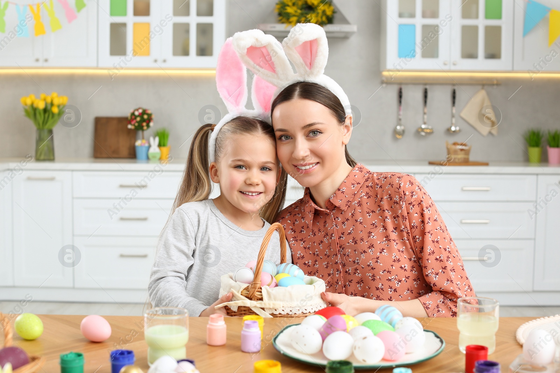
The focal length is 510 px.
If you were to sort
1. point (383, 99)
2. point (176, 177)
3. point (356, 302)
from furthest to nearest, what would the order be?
point (383, 99) > point (176, 177) > point (356, 302)

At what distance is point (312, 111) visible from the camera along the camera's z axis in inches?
58.2

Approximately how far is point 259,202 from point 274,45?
1.53ft

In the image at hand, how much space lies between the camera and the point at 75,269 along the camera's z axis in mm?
3170

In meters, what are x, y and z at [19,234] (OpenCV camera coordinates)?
(-1.64, 0.30, 3.19)

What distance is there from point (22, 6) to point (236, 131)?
2.57 m

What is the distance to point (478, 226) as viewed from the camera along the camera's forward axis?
3150 mm

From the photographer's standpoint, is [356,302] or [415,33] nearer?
[356,302]

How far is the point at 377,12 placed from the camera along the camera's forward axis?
3.65 meters

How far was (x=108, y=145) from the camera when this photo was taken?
367cm

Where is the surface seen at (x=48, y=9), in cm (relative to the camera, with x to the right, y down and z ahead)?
(-152, -116, 334)

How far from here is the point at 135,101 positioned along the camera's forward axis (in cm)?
373

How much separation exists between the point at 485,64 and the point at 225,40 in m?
1.76

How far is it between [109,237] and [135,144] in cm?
76

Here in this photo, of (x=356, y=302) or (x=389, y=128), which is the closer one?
(x=356, y=302)

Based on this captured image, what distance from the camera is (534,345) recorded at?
84 centimetres

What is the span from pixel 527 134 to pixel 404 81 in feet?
3.24

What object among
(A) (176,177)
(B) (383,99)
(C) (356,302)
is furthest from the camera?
(B) (383,99)

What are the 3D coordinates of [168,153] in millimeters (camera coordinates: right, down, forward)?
(-800, -234, 3654)

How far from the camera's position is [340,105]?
5.16 ft

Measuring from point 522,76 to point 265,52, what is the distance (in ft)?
9.35

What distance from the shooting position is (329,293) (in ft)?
3.85

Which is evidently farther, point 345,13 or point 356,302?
point 345,13
